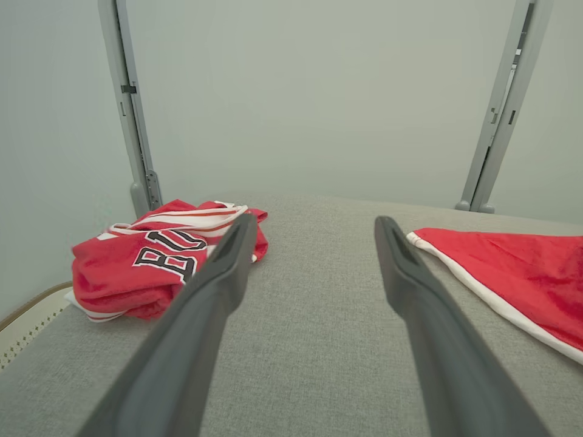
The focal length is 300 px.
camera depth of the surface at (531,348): 24.6 centimeters
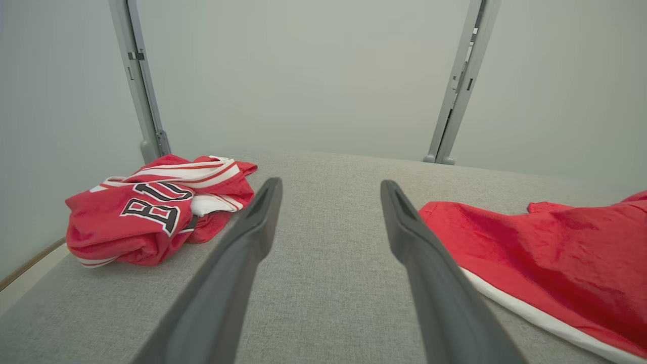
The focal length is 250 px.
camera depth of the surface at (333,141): 86.6 centimeters
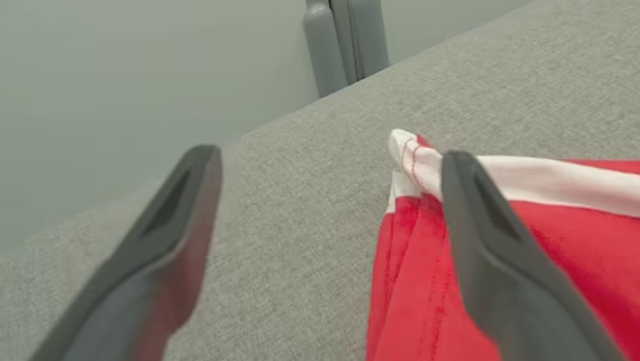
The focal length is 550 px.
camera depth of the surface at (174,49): 61.2 centimeters
